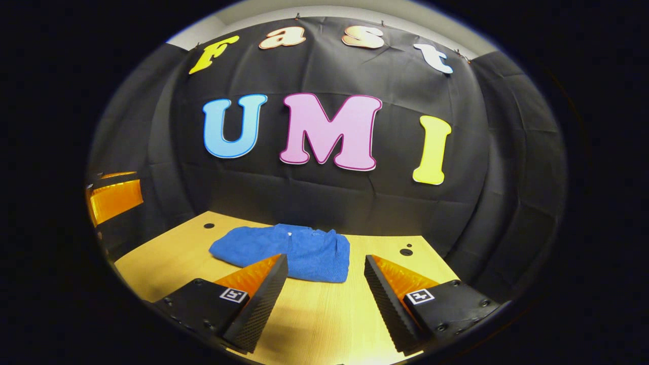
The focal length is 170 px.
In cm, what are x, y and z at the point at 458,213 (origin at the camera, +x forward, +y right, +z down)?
(58.0, 64.0, 14.5)

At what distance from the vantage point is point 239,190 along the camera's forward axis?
2.102ft

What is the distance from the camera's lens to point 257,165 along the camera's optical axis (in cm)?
59.4

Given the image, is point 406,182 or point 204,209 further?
point 204,209

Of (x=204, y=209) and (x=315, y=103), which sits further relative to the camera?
(x=204, y=209)

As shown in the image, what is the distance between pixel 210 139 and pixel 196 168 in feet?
0.65

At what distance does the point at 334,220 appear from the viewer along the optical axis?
65.4 centimetres

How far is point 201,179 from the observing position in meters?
0.63

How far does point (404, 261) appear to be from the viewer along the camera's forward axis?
46.3cm

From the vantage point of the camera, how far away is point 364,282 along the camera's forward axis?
0.37 metres

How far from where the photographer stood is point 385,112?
0.49 metres

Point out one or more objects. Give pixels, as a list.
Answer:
- table (324, 314)

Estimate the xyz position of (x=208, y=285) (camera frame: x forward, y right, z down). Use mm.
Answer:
(61, -72, 69)

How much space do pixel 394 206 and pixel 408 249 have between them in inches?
8.32

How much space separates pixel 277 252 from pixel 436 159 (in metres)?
0.69

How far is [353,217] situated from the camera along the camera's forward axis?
0.64m

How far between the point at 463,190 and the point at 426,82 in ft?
1.85
